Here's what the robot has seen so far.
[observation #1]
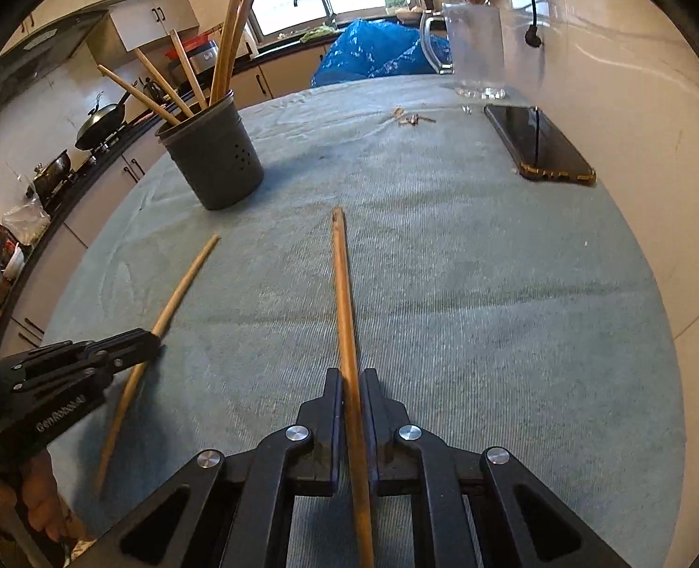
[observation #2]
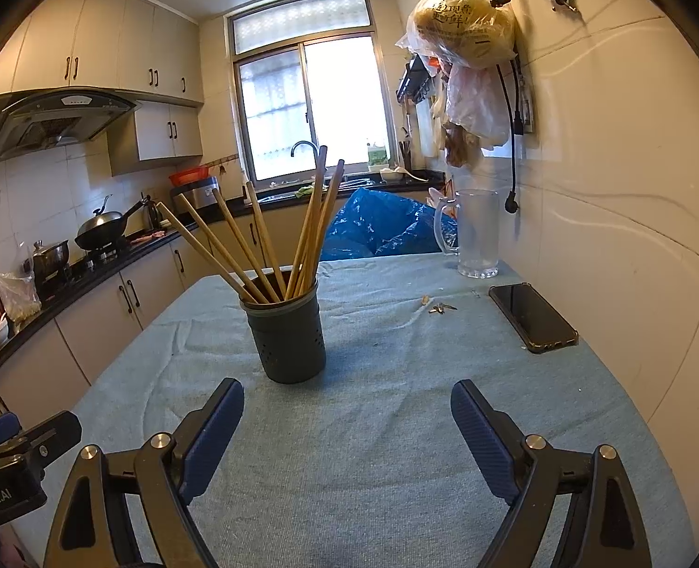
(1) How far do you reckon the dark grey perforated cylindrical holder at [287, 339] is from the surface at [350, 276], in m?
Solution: 0.290 m.
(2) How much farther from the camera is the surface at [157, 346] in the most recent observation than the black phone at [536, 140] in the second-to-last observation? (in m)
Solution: 0.170 m.
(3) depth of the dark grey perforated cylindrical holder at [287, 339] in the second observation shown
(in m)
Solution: 0.267 m.
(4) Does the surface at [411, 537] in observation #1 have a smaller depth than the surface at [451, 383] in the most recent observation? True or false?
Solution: True.
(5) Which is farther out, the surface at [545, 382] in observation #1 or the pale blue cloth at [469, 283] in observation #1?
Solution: The pale blue cloth at [469, 283] in observation #1.
